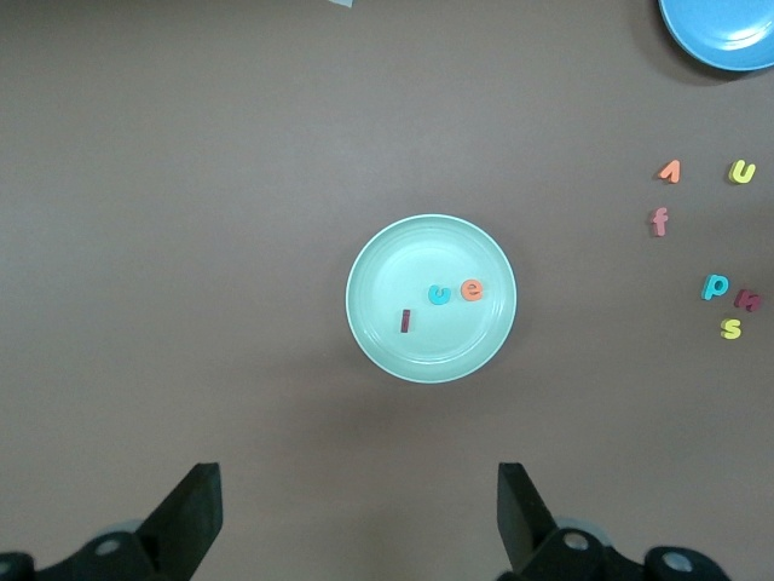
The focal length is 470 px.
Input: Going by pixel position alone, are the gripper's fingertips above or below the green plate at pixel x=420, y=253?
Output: Below
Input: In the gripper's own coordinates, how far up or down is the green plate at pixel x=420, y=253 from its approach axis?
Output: 0.077 metres up
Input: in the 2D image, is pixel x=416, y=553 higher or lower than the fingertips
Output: Lower
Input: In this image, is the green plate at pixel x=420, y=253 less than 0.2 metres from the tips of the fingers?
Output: No
